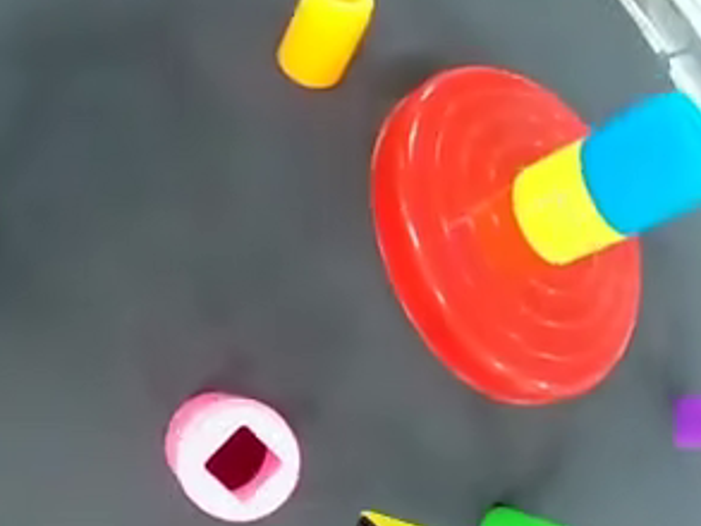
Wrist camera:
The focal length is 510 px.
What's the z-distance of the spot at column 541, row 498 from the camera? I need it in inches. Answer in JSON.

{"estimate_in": 9.0}

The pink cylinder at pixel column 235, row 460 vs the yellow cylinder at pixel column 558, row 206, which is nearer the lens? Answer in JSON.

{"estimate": "pink cylinder"}

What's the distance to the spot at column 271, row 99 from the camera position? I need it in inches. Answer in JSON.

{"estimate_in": 8.8}

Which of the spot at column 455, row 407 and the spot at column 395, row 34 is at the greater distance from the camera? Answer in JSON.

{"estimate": "spot at column 395, row 34"}

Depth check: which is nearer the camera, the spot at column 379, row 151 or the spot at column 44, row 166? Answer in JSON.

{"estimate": "spot at column 44, row 166"}

